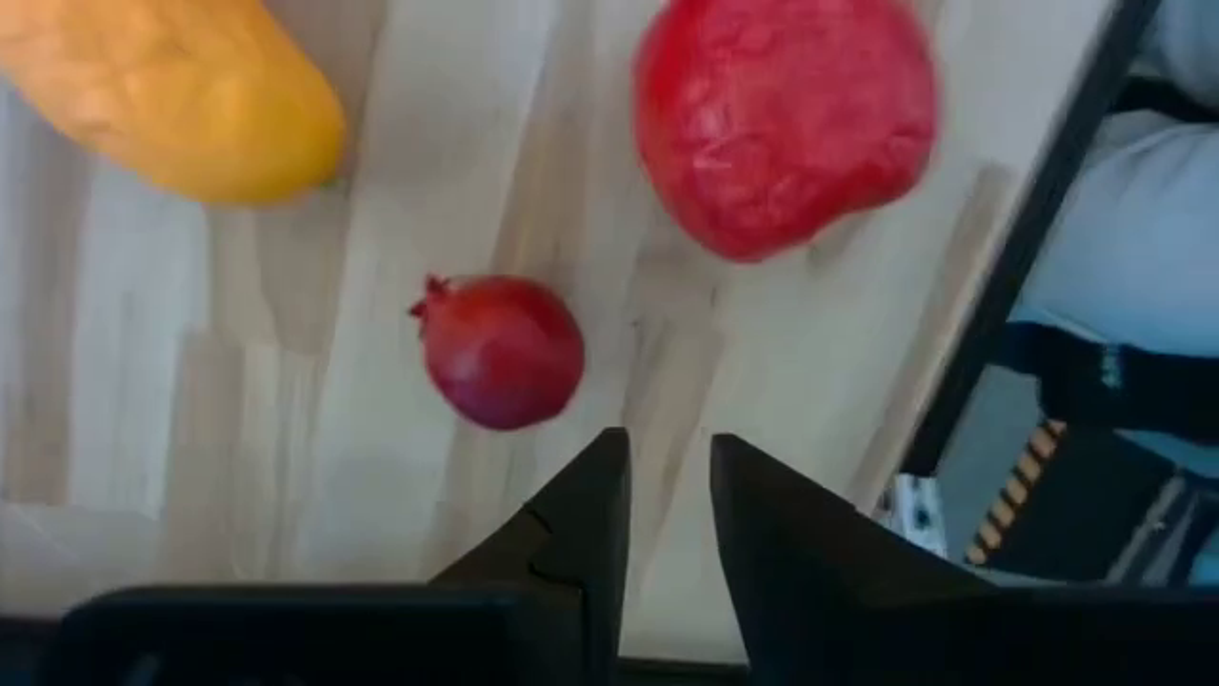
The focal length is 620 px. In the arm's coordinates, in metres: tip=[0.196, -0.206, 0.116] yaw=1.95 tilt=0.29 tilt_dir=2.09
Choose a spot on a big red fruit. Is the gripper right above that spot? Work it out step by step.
Big red fruit: pixel (789, 107)
Where the gripper would land: (575, 335)
Error right in the picture ≈ 0.042 m
Error up in the picture ≈ 0.061 m
Picture right, in the arm's axes = (cos(yaw), sin(yaw)) = (cos(1.95), sin(1.95)) = (-0.370, 0.929)
Picture up, in the arm's axes = (-sin(yaw), cos(yaw)) = (-0.929, -0.370)
Move = error right · picture right + error up · picture up = 0.042 · (-0.370, 0.929) + 0.061 · (-0.929, -0.370) = (-0.072, 0.016) m
Target = tip + move = (0.196, -0.206) + (-0.072, 0.016) = (0.124, -0.190) m
Length of the move = √((-0.072)² + 0.016²) = 0.074 m
Lined up (within 0.02 m)? 0.074 ≥ 0.02, so no
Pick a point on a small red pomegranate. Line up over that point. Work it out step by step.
Small red pomegranate: pixel (501, 336)
Where the gripper would land: (575, 335)
Error right in the picture ≈ -0.021 m
Error up in the picture ≈ 0.003 m
Picture right, in the arm's axes = (cos(yaw), sin(yaw)) = (cos(1.95), sin(1.95)) = (-0.370, 0.929)
Picture up, in the arm's axes = (-sin(yaw), cos(yaw)) = (-0.929, -0.370)
Move = error right · picture right + error up · picture up = -0.021 · (-0.370, 0.929) + 0.003 · (-0.929, -0.370) = (0.005, -0.021) m
Target = tip + move = (0.196, -0.206) + (0.005, -0.021) = (0.201, -0.227) m
Length of the move = √(0.005² + (-0.021)²) = 0.022 m
Lined up already (within 0.02 m)? 0.022 ≥ 0.02, so no
